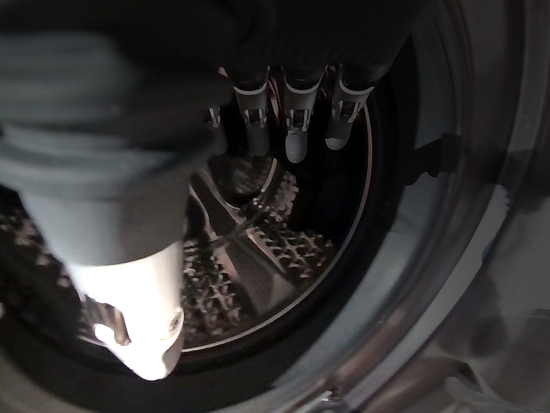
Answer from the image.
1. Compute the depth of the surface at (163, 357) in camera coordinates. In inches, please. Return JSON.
{"answer_in": 4}
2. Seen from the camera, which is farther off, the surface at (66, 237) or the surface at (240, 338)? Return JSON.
{"answer": "surface at (240, 338)"}
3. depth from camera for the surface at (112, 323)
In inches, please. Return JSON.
{"answer_in": 3}
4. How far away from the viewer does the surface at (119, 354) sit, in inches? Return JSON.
{"answer_in": 3}
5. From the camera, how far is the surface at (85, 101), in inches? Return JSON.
{"answer_in": 2}
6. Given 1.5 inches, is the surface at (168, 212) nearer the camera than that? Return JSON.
{"answer": false}
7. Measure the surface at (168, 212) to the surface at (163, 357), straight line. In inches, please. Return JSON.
{"answer_in": 2}
